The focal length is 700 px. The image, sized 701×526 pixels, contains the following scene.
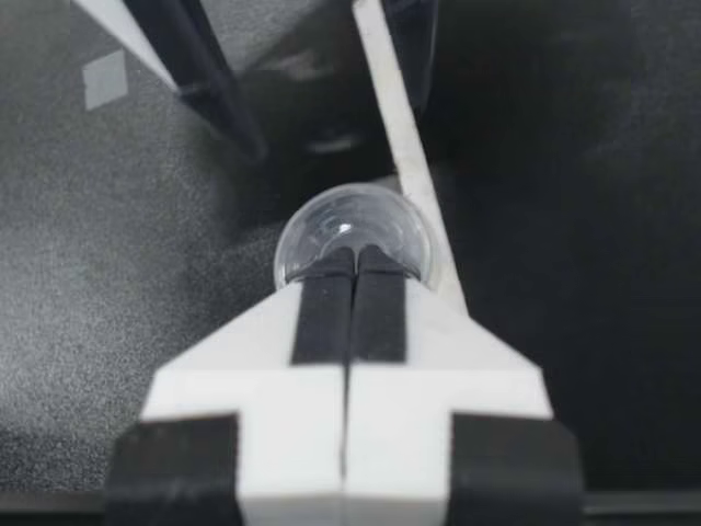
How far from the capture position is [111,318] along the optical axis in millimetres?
247

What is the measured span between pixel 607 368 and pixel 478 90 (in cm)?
9.8

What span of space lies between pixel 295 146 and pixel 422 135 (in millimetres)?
45

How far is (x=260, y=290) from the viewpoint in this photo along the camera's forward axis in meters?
0.231

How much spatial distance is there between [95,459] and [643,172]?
0.196 metres

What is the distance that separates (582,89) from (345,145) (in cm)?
7.8

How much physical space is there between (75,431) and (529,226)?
0.165m

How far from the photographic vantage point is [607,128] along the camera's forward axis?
0.211 meters

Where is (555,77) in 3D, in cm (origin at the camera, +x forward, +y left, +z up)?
(22.1, -6.6, 6.2)

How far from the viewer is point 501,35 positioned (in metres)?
0.231

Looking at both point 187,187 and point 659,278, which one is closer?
point 659,278

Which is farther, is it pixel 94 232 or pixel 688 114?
pixel 94 232

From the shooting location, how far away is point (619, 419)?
187mm

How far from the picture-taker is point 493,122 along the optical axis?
8.79 inches

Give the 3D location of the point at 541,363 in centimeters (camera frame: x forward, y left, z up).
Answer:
(19.7, -5.5, -2.5)

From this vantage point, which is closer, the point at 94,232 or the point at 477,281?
the point at 477,281

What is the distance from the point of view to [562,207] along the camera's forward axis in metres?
0.208

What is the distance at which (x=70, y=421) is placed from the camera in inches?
9.45

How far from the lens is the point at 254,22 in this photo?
26.5cm

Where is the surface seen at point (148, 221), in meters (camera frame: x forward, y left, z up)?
(0.254, 0.072, 0.019)

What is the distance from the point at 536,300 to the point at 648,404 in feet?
0.134
